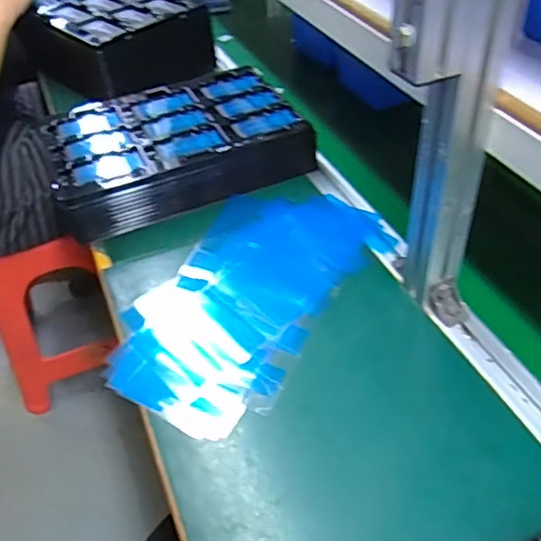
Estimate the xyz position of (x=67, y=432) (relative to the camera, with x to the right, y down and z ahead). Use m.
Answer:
(-0.481, 0.383, 1.329)

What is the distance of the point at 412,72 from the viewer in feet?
1.345

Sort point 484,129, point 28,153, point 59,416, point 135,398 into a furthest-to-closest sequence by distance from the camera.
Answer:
1. point 59,416
2. point 28,153
3. point 135,398
4. point 484,129

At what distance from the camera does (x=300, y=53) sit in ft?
3.407

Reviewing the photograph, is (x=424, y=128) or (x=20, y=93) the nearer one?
(x=424, y=128)

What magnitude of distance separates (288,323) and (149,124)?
39.1cm

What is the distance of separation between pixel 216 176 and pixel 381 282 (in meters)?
0.264

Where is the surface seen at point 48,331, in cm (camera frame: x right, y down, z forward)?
(-62.8, 17.3, 159.2)

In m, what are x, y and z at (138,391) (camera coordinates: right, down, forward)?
(-0.128, 0.117, 0.542)

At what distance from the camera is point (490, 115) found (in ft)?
1.495

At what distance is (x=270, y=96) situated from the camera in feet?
2.704

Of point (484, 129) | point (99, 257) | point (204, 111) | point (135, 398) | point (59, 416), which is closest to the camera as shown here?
point (484, 129)

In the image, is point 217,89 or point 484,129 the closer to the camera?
point 484,129

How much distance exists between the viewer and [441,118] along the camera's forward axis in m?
0.462

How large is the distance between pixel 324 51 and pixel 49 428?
104.8 centimetres

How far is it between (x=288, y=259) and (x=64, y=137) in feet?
1.196

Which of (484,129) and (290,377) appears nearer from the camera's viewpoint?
(484,129)

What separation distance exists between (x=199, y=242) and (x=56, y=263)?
2.002 ft

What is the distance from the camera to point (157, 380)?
21.70 inches

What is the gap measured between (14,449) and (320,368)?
1055mm

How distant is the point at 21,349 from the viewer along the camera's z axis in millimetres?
1262

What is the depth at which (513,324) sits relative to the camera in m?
0.577

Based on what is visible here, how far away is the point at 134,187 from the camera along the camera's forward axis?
704 millimetres
